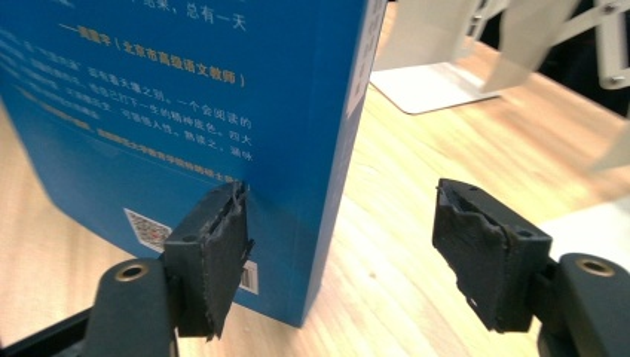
The range from the camera to pixel (256,194) is 9.5 centimeters.
When pixel (226,173) and pixel (560,192) are compared by distance to the camera, the closer is pixel (226,173).
Pixel (476,204) has a depth from the camera of 8.0 centimeters.
The estimated depth of pixel (615,18) from the camera is 26.9 centimeters.
Of pixel (427,106) and pixel (492,61), the shallower in depth is pixel (427,106).
Measured point to point, pixel (427,106) and pixel (256,194) are 27.3 centimeters apart.
